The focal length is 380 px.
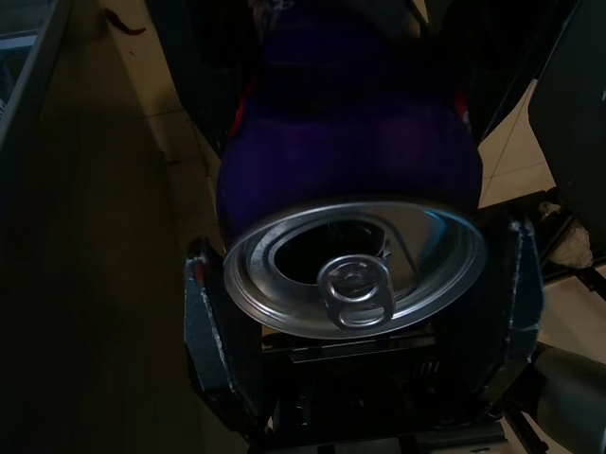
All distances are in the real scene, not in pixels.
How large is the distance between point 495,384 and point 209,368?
65 mm

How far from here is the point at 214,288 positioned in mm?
69

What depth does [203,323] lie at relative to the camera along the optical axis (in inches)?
2.75

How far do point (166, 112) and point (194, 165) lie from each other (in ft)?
0.447

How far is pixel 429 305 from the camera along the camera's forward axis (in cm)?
8.0

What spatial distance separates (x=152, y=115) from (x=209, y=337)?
866 mm

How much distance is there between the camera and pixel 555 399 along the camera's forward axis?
0.861ft

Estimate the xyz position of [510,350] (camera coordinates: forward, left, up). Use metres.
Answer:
(0.075, -0.044, -0.025)

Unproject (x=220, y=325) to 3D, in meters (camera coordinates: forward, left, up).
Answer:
(0.072, 0.015, -0.019)

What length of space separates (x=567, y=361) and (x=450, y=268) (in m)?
0.284

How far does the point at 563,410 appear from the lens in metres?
0.259

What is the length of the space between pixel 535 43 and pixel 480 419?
0.088m

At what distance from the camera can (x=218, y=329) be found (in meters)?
0.072

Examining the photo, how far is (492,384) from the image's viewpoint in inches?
3.37

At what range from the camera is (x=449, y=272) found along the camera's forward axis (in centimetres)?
7.7

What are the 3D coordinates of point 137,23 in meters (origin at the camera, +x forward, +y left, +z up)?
(0.756, 0.316, 0.413)

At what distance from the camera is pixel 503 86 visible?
0.065 meters
